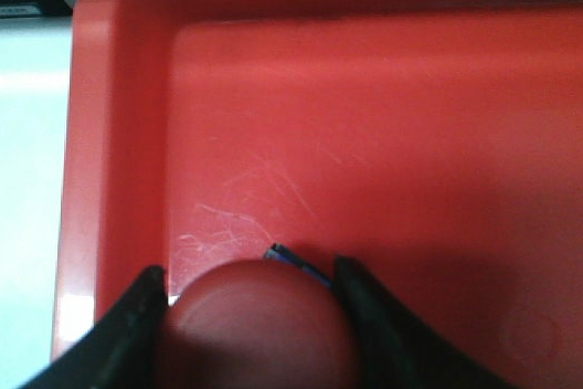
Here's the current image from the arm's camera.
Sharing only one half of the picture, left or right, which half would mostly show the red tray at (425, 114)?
Right

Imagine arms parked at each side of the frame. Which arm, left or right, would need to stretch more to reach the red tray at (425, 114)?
Left

